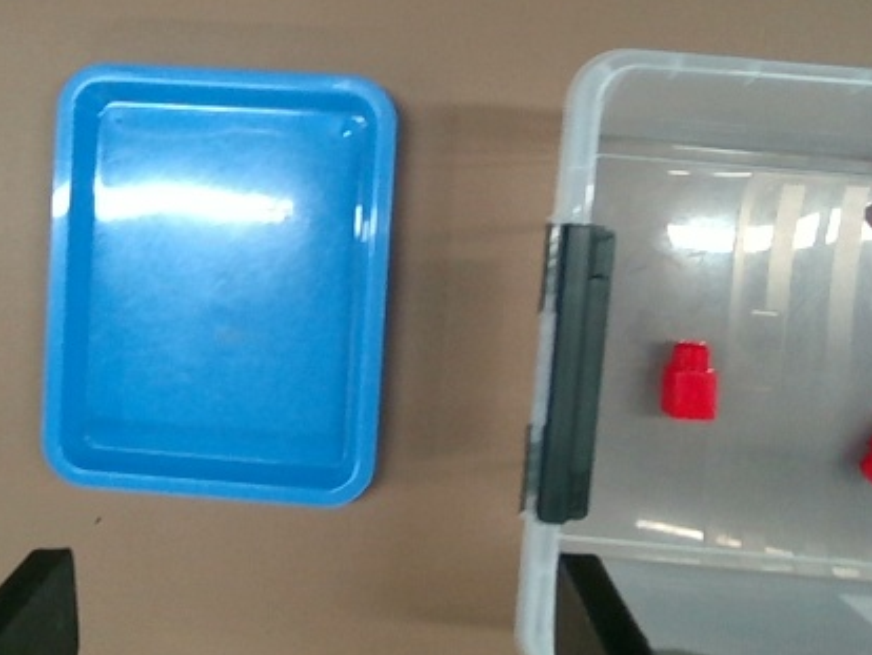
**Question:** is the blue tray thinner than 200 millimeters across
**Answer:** Nope.

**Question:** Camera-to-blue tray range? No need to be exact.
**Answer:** 660 millimeters.

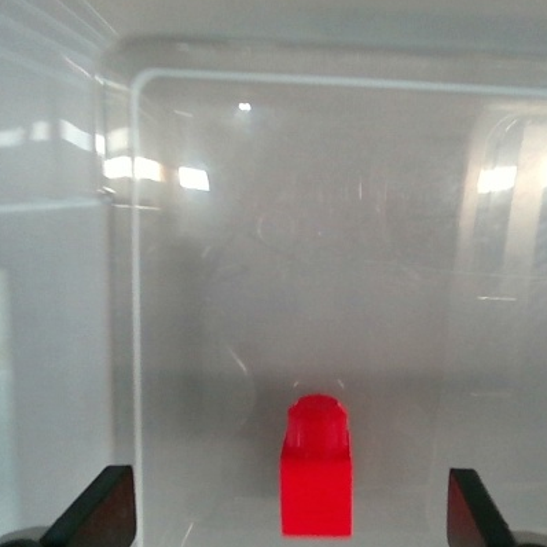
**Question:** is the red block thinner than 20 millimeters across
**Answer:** Nope.

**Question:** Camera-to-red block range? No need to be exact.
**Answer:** 223 millimeters.

